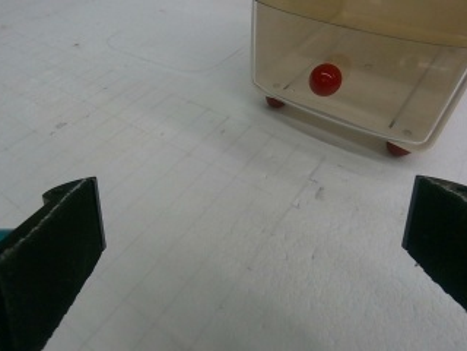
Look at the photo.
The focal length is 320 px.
Q: Find the true width of the small red knob at (324, 76).
A: Approximately 0.6 inches.
